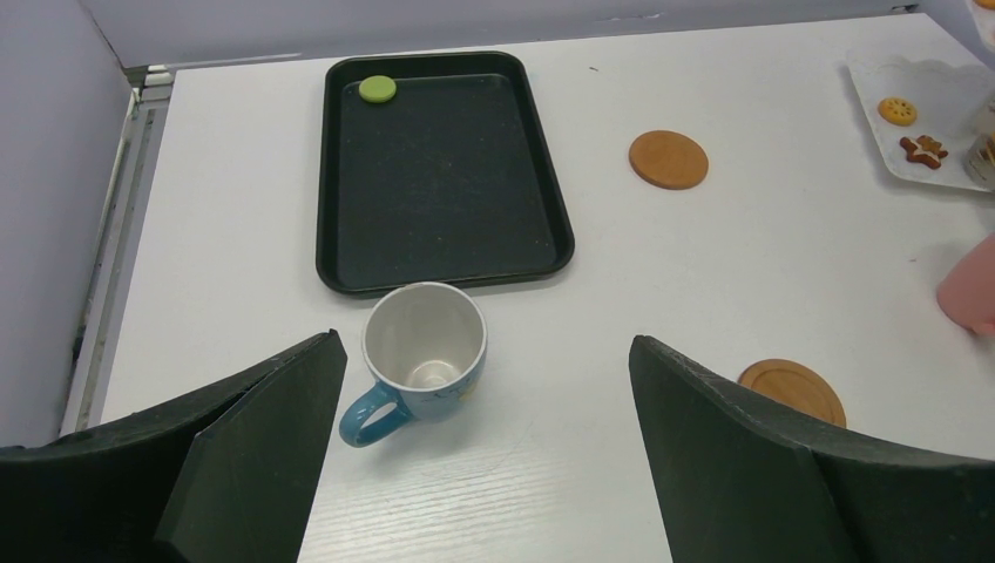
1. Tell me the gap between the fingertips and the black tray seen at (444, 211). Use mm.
392 millimeters
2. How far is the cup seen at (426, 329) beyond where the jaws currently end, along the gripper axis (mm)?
140 millimeters
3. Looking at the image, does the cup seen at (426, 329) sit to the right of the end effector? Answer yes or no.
no
